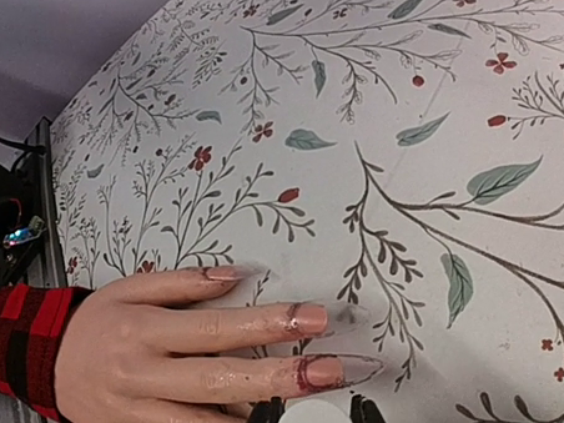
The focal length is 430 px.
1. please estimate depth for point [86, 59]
54.6 centimetres
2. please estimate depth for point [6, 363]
19.1 centimetres
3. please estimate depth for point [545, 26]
16.6 centimetres
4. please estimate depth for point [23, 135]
55.1 centimetres
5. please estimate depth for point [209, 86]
30.3 centimetres
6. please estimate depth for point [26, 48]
49.1 centimetres
